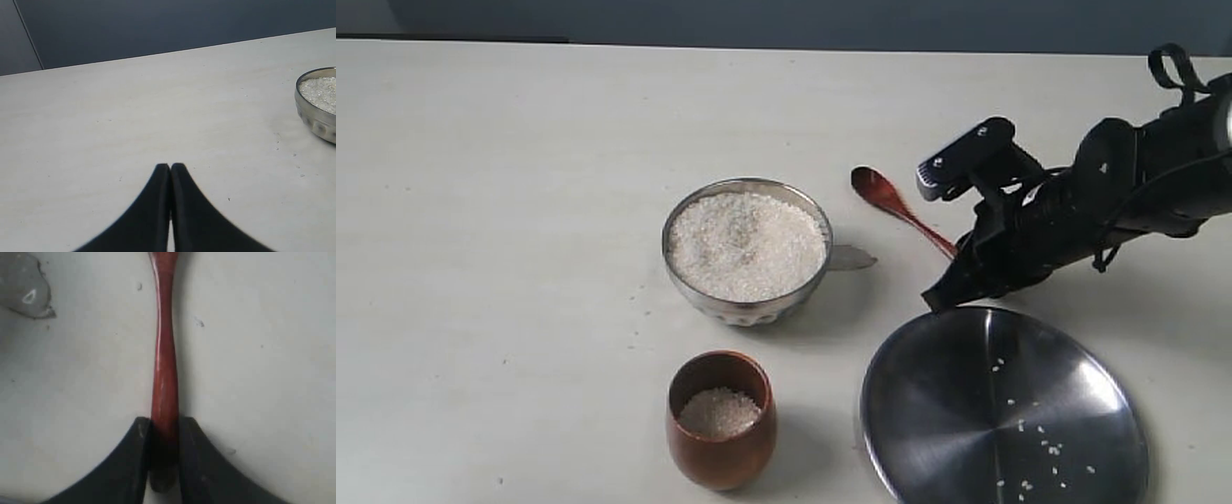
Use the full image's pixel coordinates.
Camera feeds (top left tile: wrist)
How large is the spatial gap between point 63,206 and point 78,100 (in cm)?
26.2

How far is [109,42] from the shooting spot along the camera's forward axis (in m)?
0.919

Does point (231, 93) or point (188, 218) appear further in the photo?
point (231, 93)

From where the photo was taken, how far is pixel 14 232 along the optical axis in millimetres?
299

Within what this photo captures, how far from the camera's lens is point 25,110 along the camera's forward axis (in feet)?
1.720

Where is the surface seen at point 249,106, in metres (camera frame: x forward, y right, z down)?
(0.461, 0.146, -0.013)

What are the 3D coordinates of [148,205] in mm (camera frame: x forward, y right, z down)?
(81, -6, 28)

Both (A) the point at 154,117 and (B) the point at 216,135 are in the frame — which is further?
(A) the point at 154,117

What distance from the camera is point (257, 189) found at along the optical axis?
31.8cm

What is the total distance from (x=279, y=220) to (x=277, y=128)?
161 mm

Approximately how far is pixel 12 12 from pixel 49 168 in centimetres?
65.7

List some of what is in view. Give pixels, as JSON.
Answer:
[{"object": "bowl", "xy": [316, 102]}]

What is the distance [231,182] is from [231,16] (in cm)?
74.4

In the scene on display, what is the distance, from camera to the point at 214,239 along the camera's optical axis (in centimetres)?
6.2

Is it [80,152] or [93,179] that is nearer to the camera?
[93,179]

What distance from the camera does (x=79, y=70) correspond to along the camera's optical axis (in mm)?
669

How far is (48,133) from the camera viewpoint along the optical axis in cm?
45.4

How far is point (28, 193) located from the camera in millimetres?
345
